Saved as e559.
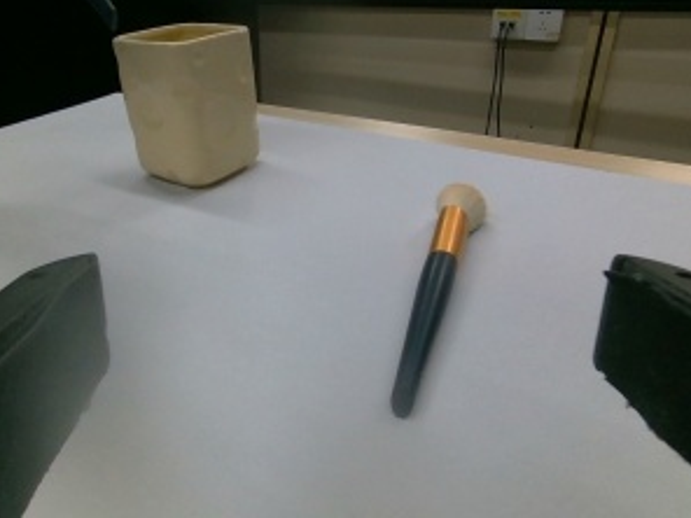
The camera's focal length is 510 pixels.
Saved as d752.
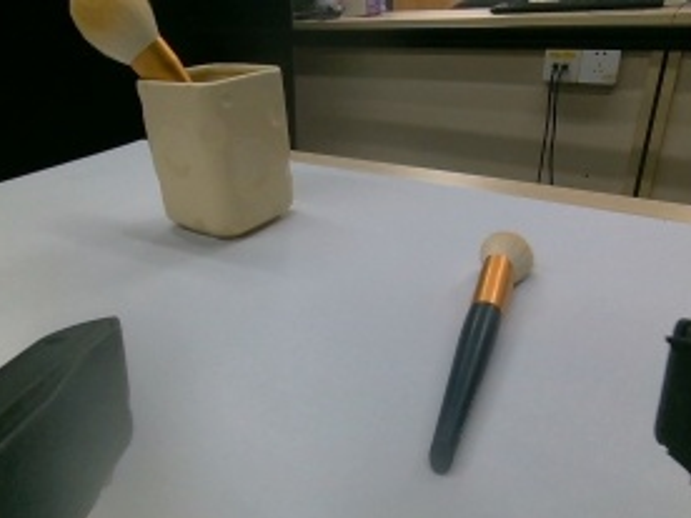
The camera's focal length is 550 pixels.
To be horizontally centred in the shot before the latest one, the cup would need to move right.
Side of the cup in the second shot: left.
